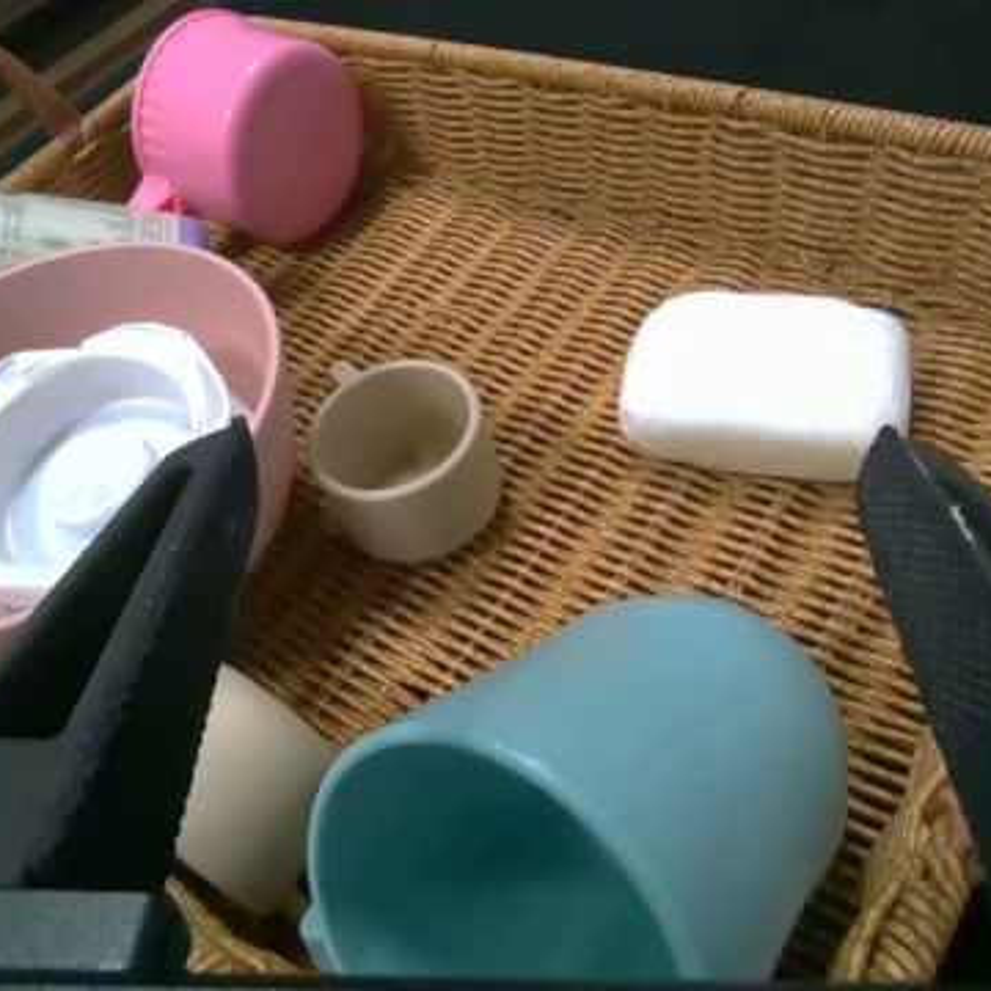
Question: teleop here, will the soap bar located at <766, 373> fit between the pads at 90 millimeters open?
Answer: yep

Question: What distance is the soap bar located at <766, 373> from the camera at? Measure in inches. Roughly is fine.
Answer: 11 inches

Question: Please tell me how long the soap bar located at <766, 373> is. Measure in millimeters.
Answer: 83 millimeters

